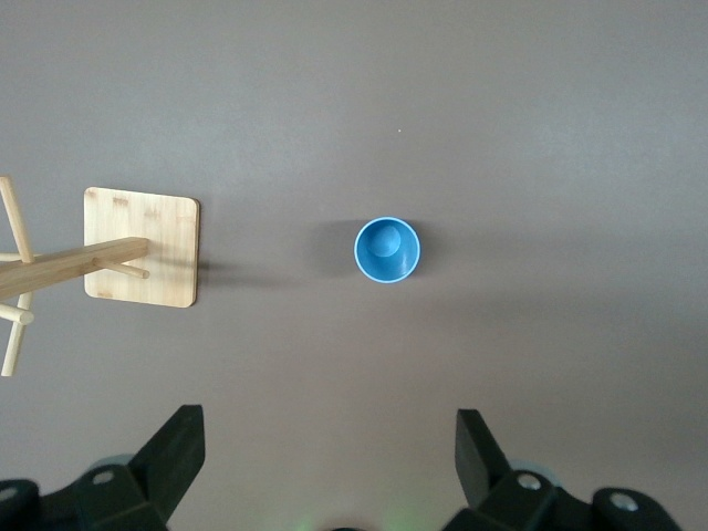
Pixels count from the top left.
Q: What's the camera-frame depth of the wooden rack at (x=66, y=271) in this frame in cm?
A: about 43.5 cm
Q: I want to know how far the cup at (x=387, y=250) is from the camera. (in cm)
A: about 61.7 cm
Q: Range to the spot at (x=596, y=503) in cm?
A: about 9.9 cm
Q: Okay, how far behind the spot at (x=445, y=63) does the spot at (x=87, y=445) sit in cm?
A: about 11.5 cm
